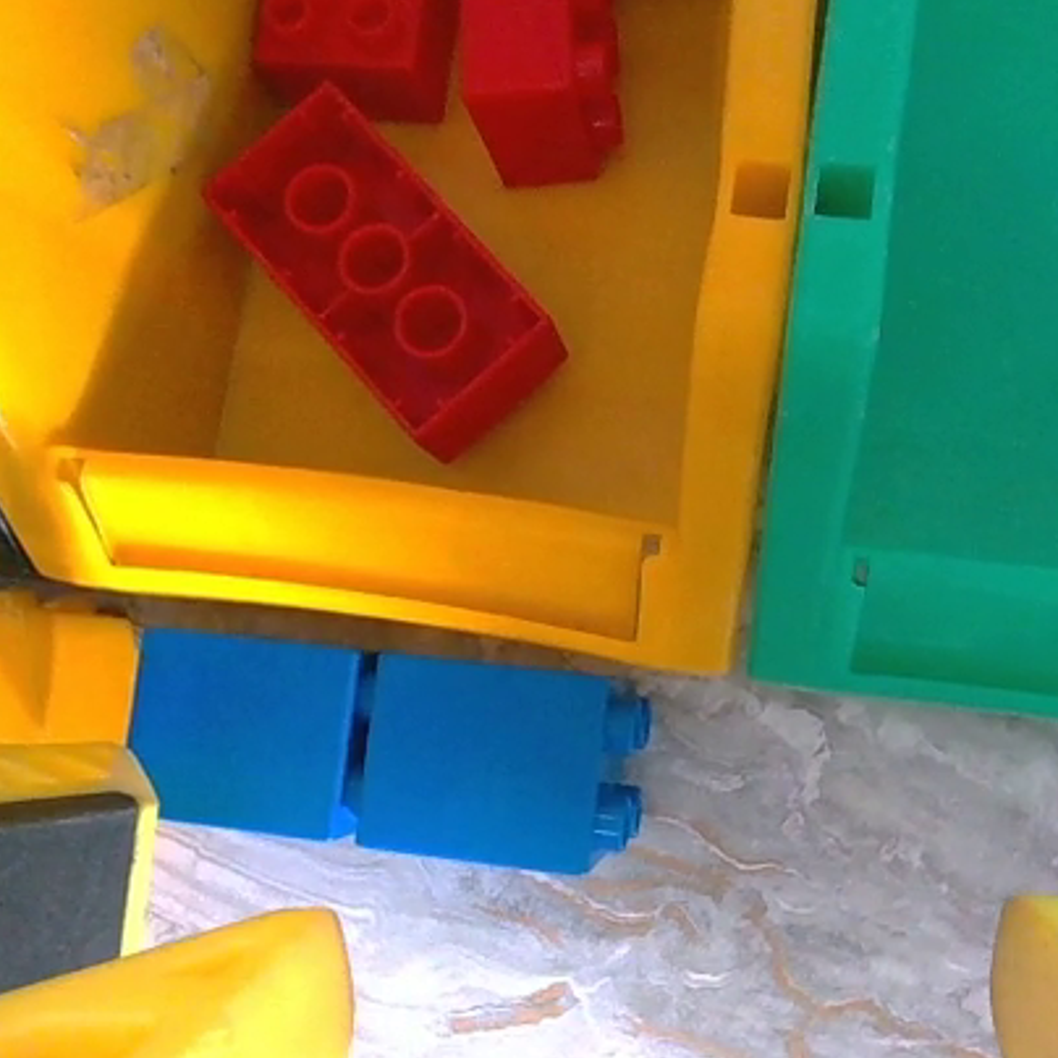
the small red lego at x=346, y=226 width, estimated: 3 cm
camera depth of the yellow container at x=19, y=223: 15 cm
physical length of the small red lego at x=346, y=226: 7 cm
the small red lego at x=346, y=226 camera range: 18 cm
